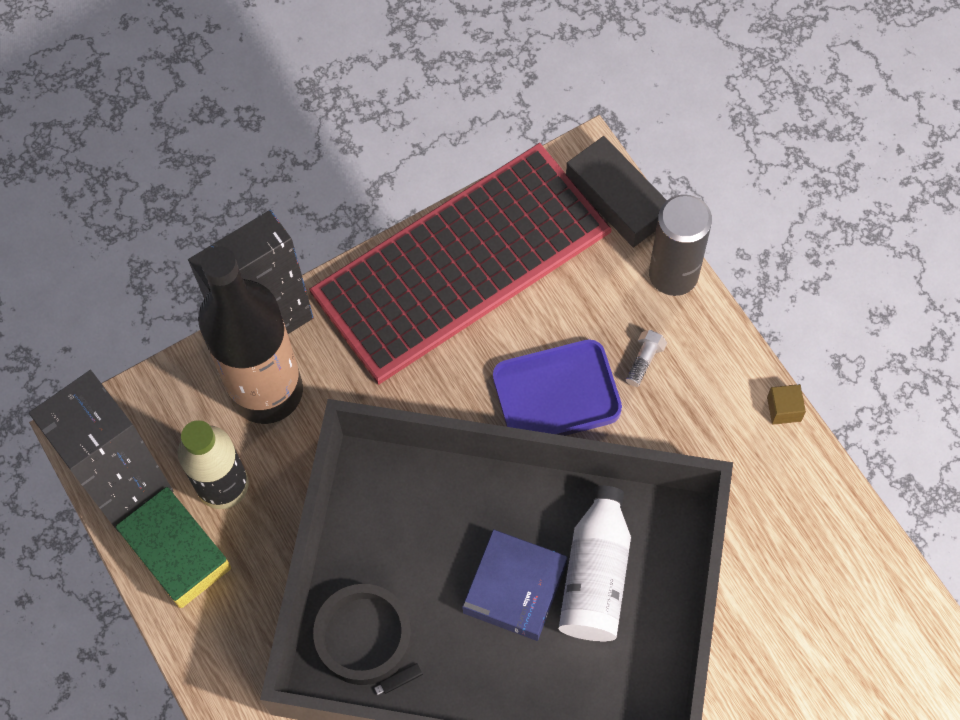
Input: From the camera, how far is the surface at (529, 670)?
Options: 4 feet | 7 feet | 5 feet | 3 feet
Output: 5 feet
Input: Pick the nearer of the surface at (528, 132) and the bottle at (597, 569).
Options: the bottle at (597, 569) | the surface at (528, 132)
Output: the bottle at (597, 569)
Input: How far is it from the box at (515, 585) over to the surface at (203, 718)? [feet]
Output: 1 foot.
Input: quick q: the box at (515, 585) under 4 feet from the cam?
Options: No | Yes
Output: No
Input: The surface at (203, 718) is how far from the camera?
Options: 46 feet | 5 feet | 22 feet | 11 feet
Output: 5 feet
